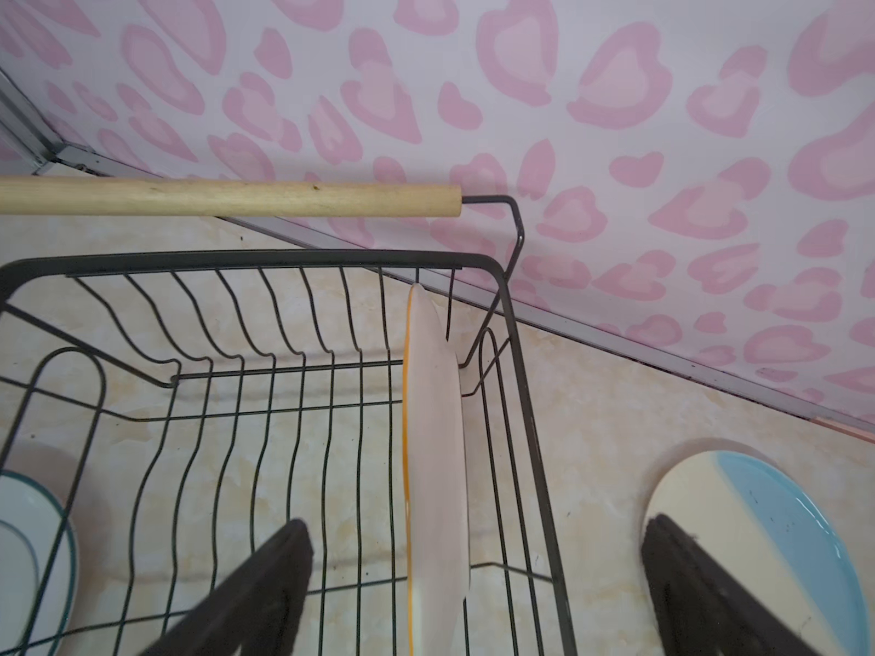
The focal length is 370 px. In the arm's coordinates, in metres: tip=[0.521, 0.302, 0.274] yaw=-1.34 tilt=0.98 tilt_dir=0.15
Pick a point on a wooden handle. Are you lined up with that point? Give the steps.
Wooden handle: pixel (48, 196)
Spot straight below the gripper: (450, 543)
Error right in the picture ≈ -0.210 m
Error up in the picture ≈ 0.147 m
Picture right, in the arm's axes = (cos(yaw), sin(yaw)) = (cos(-1.34), sin(-1.34)) = (0.229, -0.973)
Picture up, in the arm's axes = (-sin(yaw), cos(yaw)) = (0.973, 0.229)
Move = error right × picture right + error up × picture up = -0.210 × (0.229, -0.973) + 0.147 × (0.973, 0.229) = (0.095, 0.238) m
Target = tip + move = (0.521, 0.302) + (0.095, 0.238) = (0.616, 0.540) m
Length of the move = √(0.095² + 0.238²) = 0.256 m
Lined up (within 0.02 m)? 0.256 ≥ 0.02, so no
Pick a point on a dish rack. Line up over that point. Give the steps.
Dish rack: pixel (187, 385)
Spot straight below the gripper: (450, 543)
Error right in the picture ≈ -0.240 m
Error up in the picture ≈ 0.126 m
Picture right, in the arm's axes = (cos(yaw), sin(yaw)) = (cos(-1.34), sin(-1.34)) = (0.229, -0.973)
Picture up, in the arm's axes = (-sin(yaw), cos(yaw)) = (0.973, 0.229)
Move = error right × picture right + error up × picture up = -0.240 × (0.229, -0.973) + 0.126 × (0.973, 0.229) = (0.068, 0.262) m
Target = tip + move = (0.521, 0.302) + (0.068, 0.262) = (0.589, 0.564) m
Length of the move = √(0.068² + 0.262²) = 0.271 m
Lined up before the move (within 0.02 m)? 0.271 ≥ 0.02, so no
